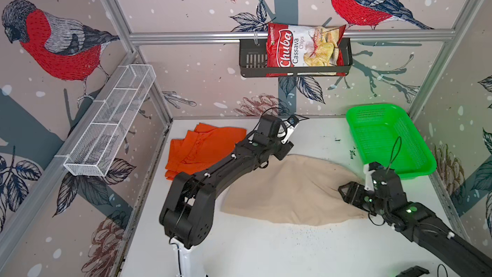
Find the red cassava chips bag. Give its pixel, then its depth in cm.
(289, 45), 88.9 cm
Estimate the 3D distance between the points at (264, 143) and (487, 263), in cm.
53.4
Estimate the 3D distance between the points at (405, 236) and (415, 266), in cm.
17.4
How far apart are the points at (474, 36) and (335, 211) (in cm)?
80.8
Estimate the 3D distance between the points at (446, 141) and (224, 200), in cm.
91.9
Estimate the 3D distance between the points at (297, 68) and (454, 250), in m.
0.679
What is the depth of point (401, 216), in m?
0.590
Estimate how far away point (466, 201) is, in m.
0.922
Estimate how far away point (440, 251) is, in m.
0.521
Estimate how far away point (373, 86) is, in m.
1.155
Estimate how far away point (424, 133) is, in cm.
118.3
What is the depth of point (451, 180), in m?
1.000
